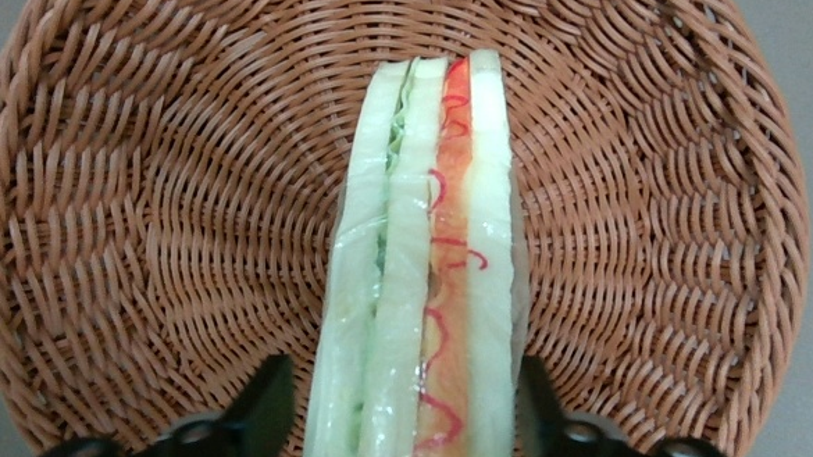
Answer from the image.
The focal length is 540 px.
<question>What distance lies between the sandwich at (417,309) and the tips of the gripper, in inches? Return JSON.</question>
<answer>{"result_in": 1.5}</answer>
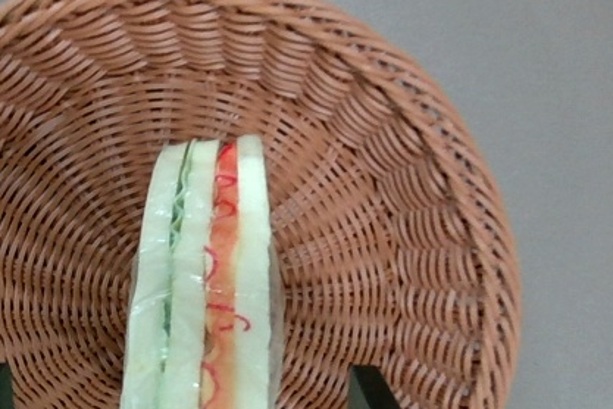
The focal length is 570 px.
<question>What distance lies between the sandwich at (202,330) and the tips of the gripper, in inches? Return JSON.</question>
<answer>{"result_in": 1.3}</answer>
